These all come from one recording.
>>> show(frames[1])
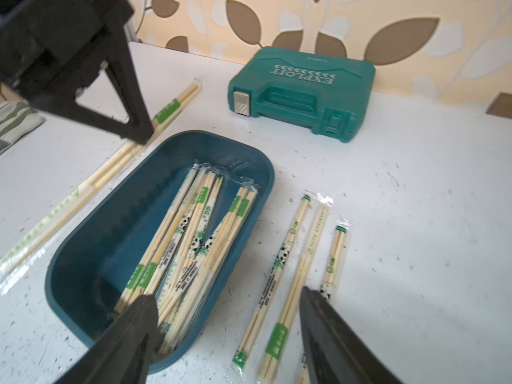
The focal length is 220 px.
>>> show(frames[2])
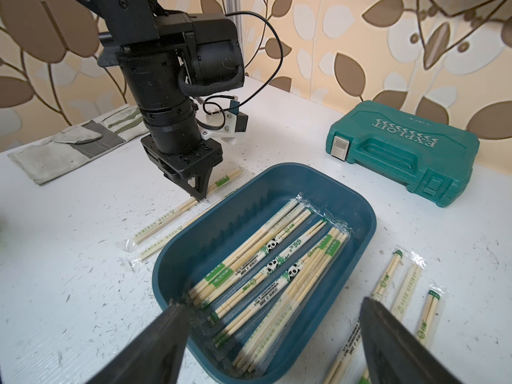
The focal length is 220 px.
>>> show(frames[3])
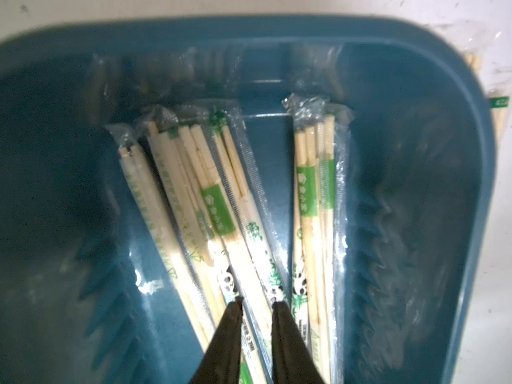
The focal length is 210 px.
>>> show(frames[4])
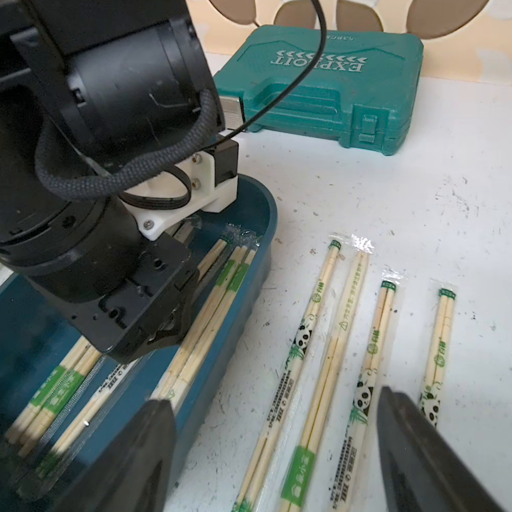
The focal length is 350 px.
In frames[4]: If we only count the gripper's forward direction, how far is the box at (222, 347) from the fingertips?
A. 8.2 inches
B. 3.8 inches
B. 3.8 inches
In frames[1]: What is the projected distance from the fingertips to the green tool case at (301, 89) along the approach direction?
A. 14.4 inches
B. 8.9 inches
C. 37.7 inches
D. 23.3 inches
A. 14.4 inches
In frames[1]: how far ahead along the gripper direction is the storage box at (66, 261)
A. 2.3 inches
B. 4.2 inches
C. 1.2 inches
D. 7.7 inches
B. 4.2 inches
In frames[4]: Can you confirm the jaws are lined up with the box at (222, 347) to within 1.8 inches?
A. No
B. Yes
A. No
